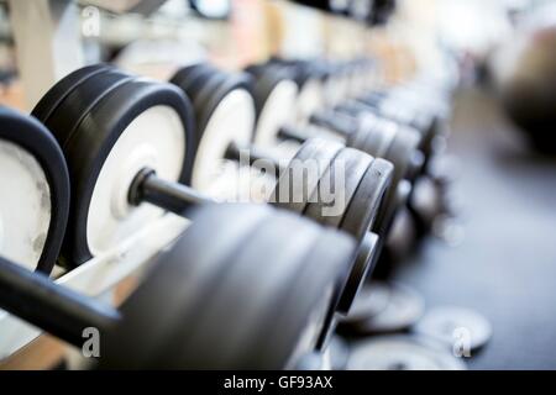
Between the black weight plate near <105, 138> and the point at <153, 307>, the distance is 21.8 centimetres.
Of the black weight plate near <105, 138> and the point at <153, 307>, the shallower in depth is the point at <153, 307>.
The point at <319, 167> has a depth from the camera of 58.1 centimetres.
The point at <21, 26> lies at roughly 67.0 centimetres from the camera.
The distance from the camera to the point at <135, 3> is 63.7 centimetres.
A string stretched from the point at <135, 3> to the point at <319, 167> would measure 24.1 centimetres.
